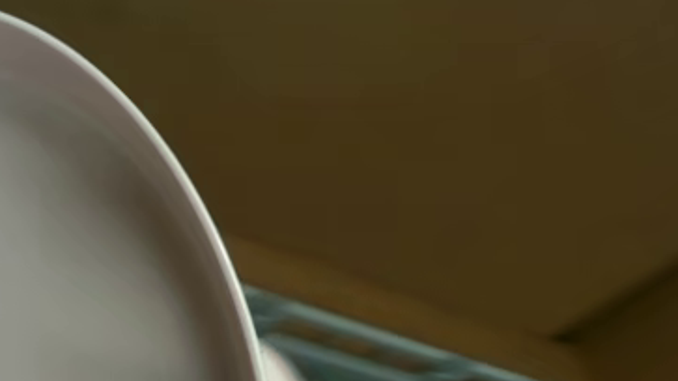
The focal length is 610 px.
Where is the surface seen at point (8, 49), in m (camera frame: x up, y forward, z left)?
(0.027, 0.113, 0.064)

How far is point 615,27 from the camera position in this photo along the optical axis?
1.653 feet

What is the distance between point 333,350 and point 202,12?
29.5cm

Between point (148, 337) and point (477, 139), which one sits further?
point (477, 139)

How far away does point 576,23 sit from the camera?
0.499 meters

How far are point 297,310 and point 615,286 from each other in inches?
17.48

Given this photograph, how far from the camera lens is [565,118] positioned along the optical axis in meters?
0.563

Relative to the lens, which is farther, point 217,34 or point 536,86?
point 536,86

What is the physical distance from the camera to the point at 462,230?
65.8 cm

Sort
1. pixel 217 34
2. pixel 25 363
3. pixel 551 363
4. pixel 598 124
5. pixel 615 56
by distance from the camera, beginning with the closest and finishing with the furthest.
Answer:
pixel 25 363 → pixel 217 34 → pixel 615 56 → pixel 598 124 → pixel 551 363

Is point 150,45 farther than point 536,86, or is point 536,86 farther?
point 536,86

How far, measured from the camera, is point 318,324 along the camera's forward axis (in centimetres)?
49.3

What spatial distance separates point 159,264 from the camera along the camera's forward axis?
10.6 cm

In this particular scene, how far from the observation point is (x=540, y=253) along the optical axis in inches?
27.22

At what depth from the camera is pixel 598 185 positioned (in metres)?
0.623

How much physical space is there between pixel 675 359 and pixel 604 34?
38.2 cm

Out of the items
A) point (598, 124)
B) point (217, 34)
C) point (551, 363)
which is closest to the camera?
point (217, 34)

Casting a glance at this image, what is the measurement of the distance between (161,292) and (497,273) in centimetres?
65.2

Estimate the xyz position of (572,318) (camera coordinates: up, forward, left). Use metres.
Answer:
(-0.163, 0.790, -0.292)

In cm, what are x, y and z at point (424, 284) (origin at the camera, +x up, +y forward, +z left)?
(-11.2, 72.3, -9.9)

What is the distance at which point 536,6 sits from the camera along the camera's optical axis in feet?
1.596

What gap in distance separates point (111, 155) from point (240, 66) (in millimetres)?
402

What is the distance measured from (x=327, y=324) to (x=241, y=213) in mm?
177
